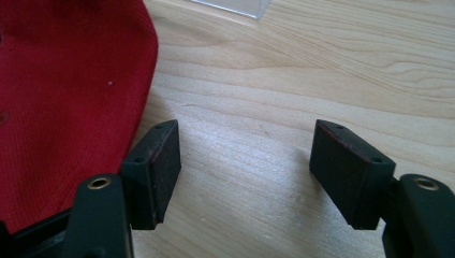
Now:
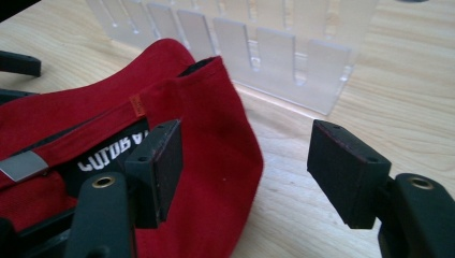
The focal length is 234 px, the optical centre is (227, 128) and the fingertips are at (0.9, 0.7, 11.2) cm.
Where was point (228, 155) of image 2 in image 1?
[117, 52]
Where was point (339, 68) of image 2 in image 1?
out of view
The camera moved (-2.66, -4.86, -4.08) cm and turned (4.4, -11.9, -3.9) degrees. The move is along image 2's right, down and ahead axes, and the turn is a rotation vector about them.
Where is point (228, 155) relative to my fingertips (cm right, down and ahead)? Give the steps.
In image 1: (117, 52)
Lens distortion: small
With the camera's turn undone = (117, 52) rotated by (-4.4, 11.9, 3.9) degrees = (178, 71)
Disparity in y = 71 - 155 = -84 px
Pixels from centre = 71 - 128 = -57 px
Depth = (focal length · move down - pixels from centre · move ahead) / disparity = (234 · (-4.86) - (-57) · (-4.08)) / (-84) = (-1137.24 - 232.56) / (-84) = -1369.8 / (-84) = 16.3 cm
Right of the camera = (x - centre x) · depth / focal length = (228 - 227) · 16.3 / 234 = 0.1 cm
Down from the camera = (y - centre y) · depth / focal length = (155 - 128) · 16.3 / 234 = 1.9 cm
From the fingertips = (right, down, depth) - fingertips = (0.1, 1.9, 16.3) - (0.9, 0.7, 11.2) = (-0.8, 1.2, 5.1) cm
Between the fingers? no
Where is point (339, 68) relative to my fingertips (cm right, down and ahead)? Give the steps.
In image 1: out of view, so can't triangulate
Depth ≈ 15.2 cm
Right of the camera ≈ 7.4 cm
Down from the camera ≈ -4.0 cm
From the fingertips = (right, down, depth) - fingertips = (7.4, -4.0, 15.2) - (0.9, 0.7, 11.2) = (6.5, -4.7, 4.0) cm
Between the fingers? no
